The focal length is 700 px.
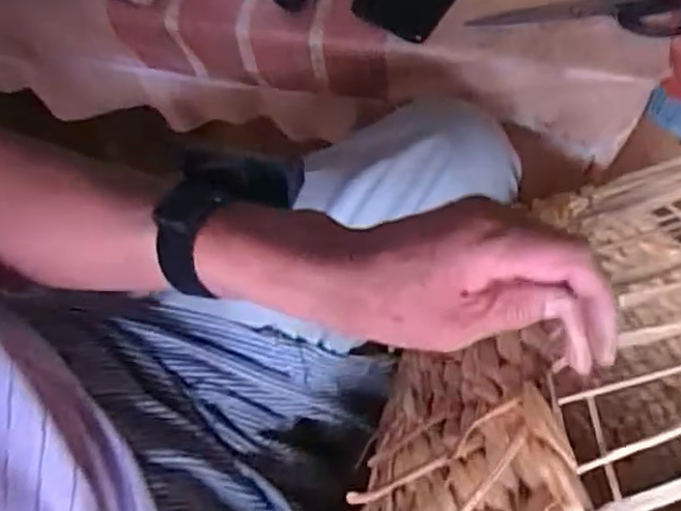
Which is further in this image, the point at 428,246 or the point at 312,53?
the point at 312,53

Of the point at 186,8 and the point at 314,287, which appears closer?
the point at 314,287

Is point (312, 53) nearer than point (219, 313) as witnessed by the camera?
No

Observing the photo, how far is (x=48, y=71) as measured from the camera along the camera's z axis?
77.5 cm

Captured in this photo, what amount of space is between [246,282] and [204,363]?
0.494 ft

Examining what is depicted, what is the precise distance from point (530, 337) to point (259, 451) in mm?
215

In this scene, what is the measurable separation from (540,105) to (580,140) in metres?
0.07

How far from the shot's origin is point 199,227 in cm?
37.1

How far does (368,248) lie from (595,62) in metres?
0.34

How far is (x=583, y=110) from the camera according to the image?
0.62 metres

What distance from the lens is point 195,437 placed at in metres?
0.48

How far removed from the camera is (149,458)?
0.43m

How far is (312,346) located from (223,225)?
187 millimetres

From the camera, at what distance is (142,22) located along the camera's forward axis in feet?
2.13

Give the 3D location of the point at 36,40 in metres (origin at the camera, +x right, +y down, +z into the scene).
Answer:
(-0.301, -0.216, 0.728)

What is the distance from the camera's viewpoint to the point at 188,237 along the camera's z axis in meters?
0.37

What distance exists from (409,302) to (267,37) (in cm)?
37.6

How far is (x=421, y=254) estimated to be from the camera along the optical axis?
12.81 inches

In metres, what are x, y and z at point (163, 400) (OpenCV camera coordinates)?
(-0.111, 0.091, 0.474)

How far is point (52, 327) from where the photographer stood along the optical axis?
0.47 meters

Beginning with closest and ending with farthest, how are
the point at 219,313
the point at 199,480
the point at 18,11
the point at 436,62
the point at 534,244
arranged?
the point at 534,244
the point at 199,480
the point at 219,313
the point at 436,62
the point at 18,11

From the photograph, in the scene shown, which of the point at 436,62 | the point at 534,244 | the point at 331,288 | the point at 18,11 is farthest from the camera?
the point at 18,11

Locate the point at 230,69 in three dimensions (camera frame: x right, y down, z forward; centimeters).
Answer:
(-10.6, -18.1, 68.8)
